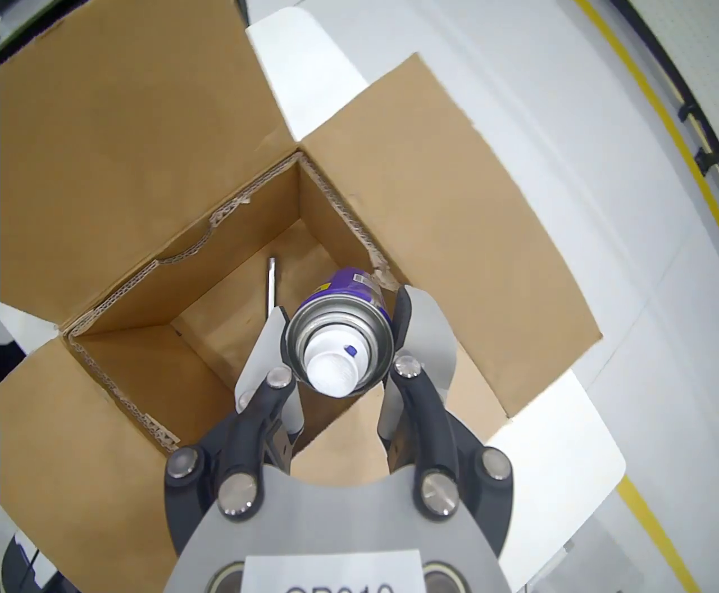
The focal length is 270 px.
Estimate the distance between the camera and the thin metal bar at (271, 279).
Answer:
Approximately 0.348 m.
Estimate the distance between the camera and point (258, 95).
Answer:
Approximately 0.177 m.
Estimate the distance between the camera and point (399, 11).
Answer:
Approximately 1.051 m.
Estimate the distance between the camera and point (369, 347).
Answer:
Approximately 0.101 m.
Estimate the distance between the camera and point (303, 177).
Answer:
Approximately 0.239 m.
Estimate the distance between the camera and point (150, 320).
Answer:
Approximately 0.285 m.
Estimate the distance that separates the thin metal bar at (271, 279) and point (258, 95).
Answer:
Approximately 0.211 m.
